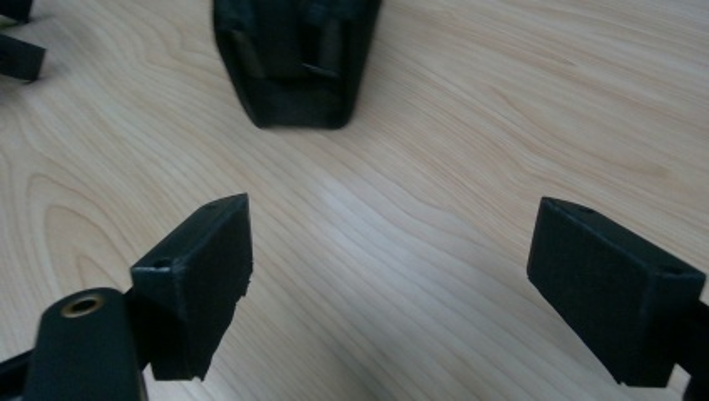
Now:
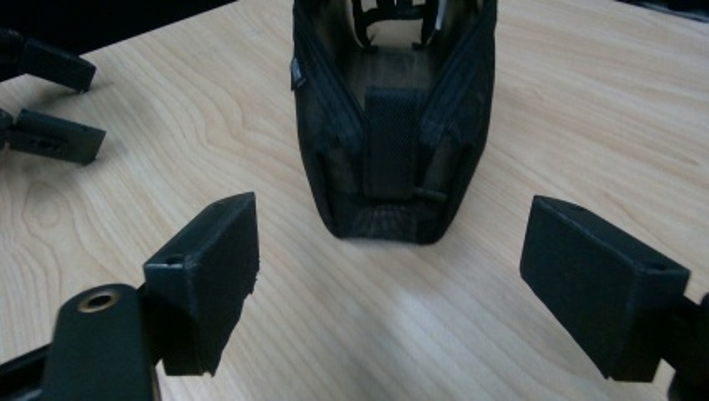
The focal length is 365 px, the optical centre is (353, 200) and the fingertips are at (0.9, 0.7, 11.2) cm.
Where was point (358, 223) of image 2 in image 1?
[273, 110]
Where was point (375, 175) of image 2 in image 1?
[272, 50]
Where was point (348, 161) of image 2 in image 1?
[251, 42]
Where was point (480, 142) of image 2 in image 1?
[366, 23]
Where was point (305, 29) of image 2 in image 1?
out of view
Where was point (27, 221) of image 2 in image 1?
out of view
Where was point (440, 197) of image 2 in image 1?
[335, 77]
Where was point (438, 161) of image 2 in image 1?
[327, 40]
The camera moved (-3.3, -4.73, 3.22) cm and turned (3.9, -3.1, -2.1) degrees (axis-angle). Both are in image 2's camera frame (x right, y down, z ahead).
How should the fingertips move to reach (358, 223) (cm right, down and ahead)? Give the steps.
In image 1: (273, 110)
Lens distortion: small
With the camera's turn undone = (273, 110) rotated by (-3.9, 3.1, 2.1) degrees = (297, 134)
Parallax in y = 134 - 223 = -89 px
Pixels from centre = 134 - 200 = -66 px
Depth = (focal length * move down - pixels from centre * move ahead) / parallax = (365 * (-4.73) - (-66) * 3.22) / (-89) = (-1726.45 - (-212.52)) / (-89) = -1513.93 / (-89) = 17.0 cm
Right of the camera = (x - centre x) * depth / focal length = (358 - 353) * 17.0 / 365 = 0.2 cm
Down from the camera = (y - centre y) * depth / focal length = (223 - 200) * 17.0 / 365 = 1.1 cm
Offset = (right, down, depth) - fingertips = (0.2, 1.1, 17.0) - (0.9, 0.7, 11.2) = (-0.7, 0.4, 5.8) cm
If I closed now, would that point be between the fingertips? no
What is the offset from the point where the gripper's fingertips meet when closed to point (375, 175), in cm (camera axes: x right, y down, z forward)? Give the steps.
In image 1: (272, 50)
Lens distortion: small
With the camera's turn undone = (272, 50) rotated by (-3.9, 3.1, 2.1) degrees = (299, 77)
Parallax in y = 77 - 175 = -98 px
Pixels from centre = 77 - 200 = -123 px
Depth = (focal length * move down - pixels from centre * move ahead) / parallax = (365 * (-4.73) - (-123) * 3.22) / (-98) = (-1726.45 - (-396.06)) / (-98) = -1330.39 / (-98) = 13.6 cm
Right of the camera = (x - centre x) * depth / focal length = (375 - 353) * 13.6 / 365 = 0.8 cm
Down from the camera = (y - centre y) * depth / focal length = (175 - 200) * 13.6 / 365 = -0.9 cm
Offset = (right, down, depth) - fingertips = (0.8, -0.9, 13.6) - (0.9, 0.7, 11.2) = (-0.1, -1.6, 2.4) cm
If I closed now, would that point be between the fingertips? no
